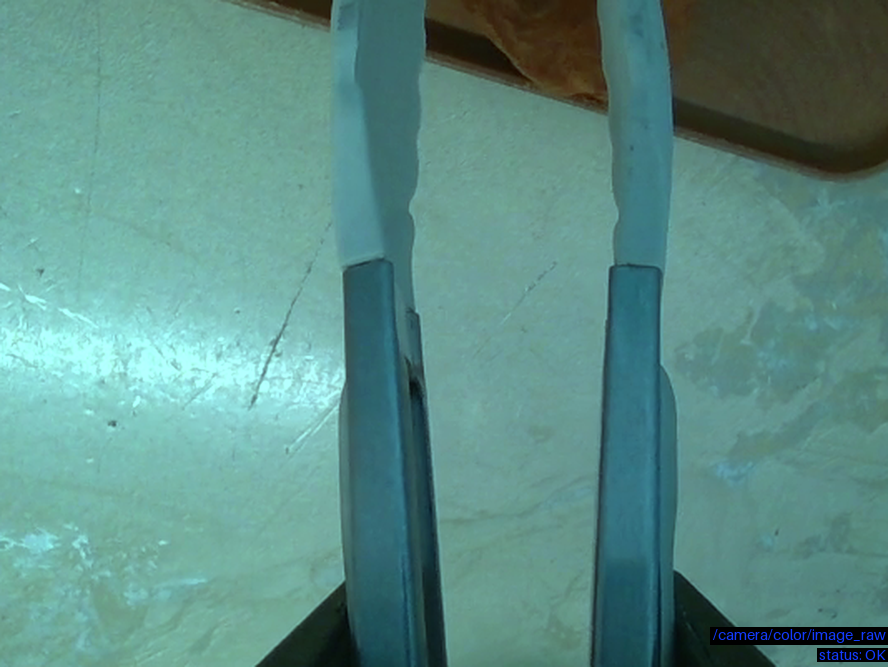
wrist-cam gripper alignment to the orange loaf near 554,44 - Right: 0.009 m and up: 0.073 m.
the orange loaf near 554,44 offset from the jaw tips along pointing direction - 0.111 m.
